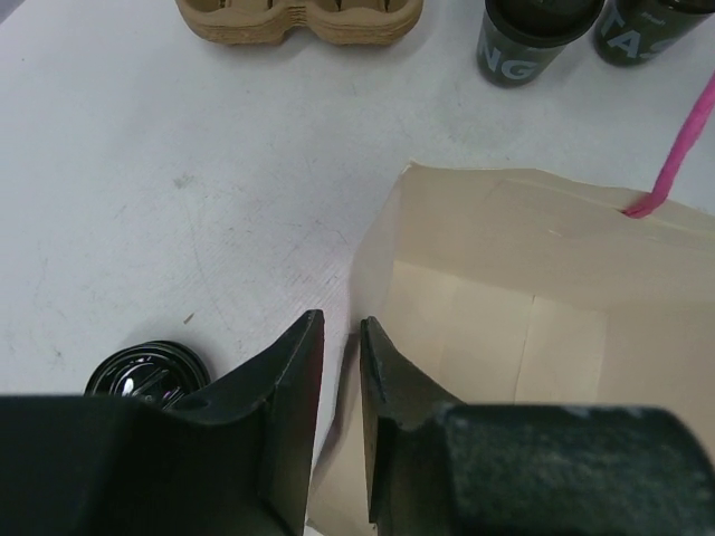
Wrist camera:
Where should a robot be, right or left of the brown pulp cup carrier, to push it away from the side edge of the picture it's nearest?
left
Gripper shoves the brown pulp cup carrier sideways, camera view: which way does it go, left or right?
left
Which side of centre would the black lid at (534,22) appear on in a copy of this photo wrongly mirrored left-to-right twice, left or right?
right
